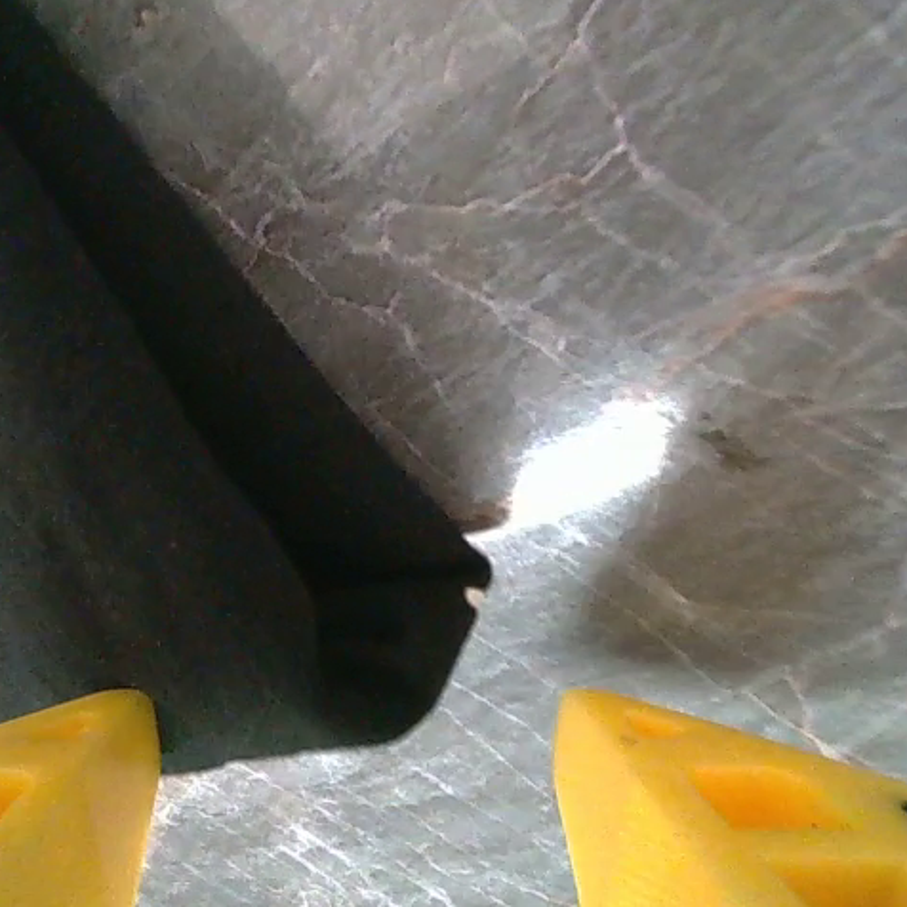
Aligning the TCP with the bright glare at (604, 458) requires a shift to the right.
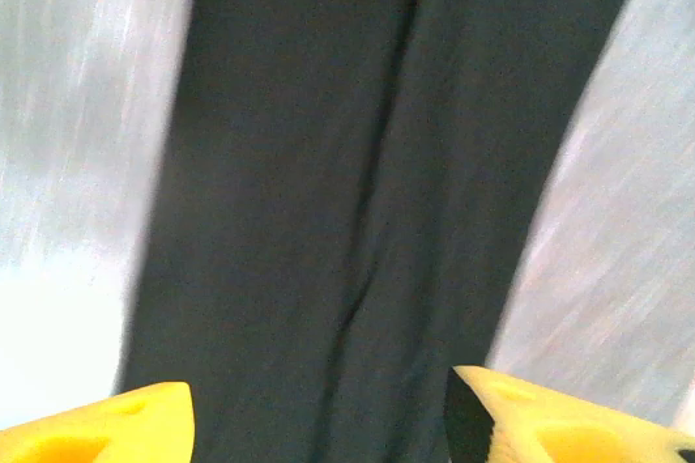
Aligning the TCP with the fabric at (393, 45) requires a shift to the right.
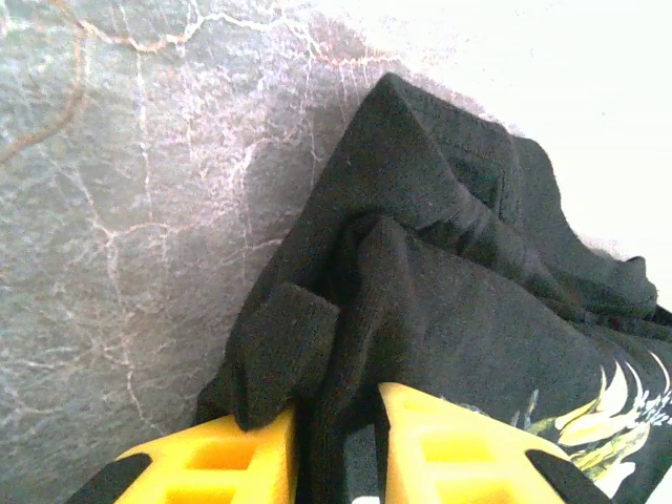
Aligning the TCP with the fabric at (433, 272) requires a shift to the right.
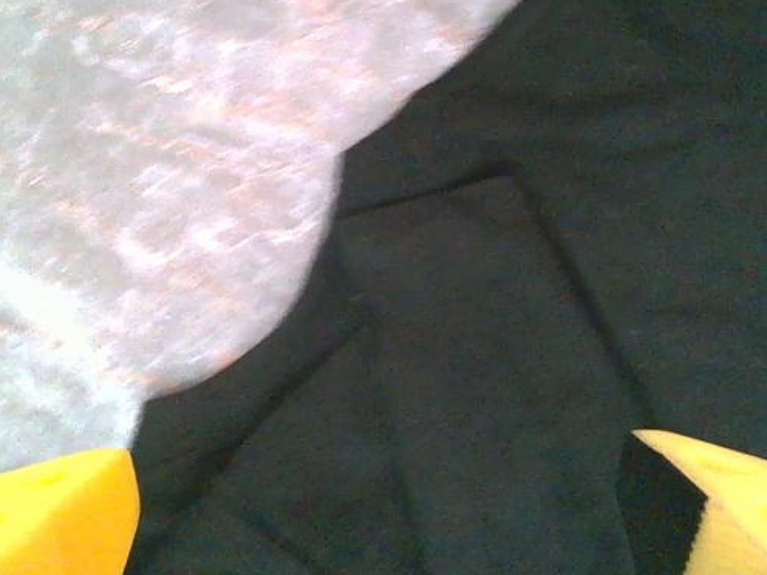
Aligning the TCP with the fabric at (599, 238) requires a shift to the right.
